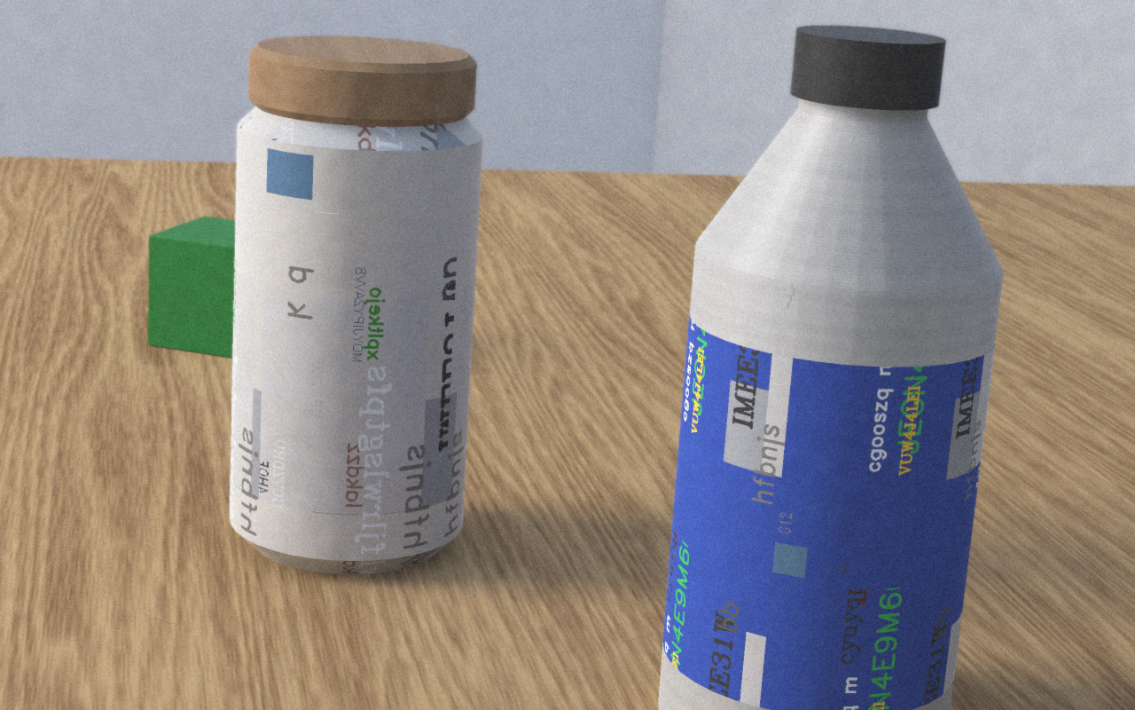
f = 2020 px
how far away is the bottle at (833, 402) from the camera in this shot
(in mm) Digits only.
393
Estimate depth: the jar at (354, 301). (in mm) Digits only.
483
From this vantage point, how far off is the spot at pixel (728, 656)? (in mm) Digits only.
414
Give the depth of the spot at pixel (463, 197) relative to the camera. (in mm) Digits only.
493
